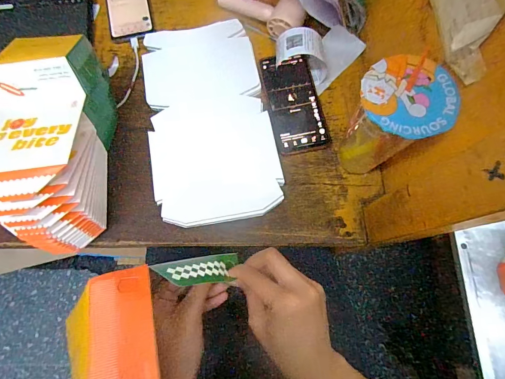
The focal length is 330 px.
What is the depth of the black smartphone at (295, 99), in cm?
50.6
